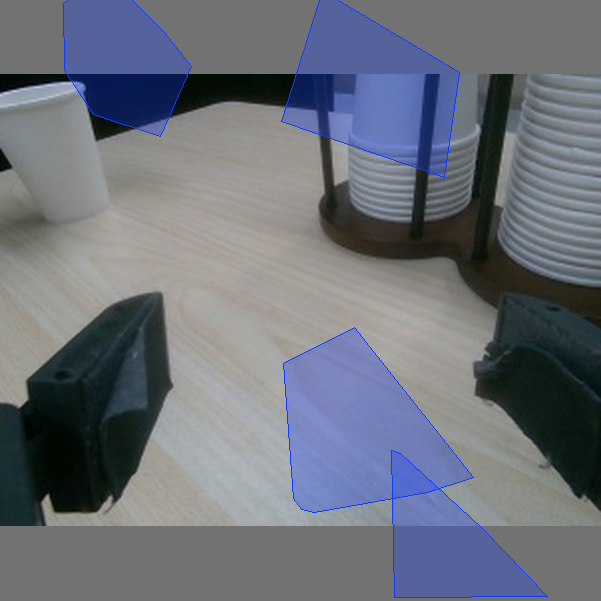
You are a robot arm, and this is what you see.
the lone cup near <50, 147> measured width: 6 cm
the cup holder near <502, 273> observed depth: 20 cm
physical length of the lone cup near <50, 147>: 11 cm
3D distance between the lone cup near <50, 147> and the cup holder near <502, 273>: 30 cm
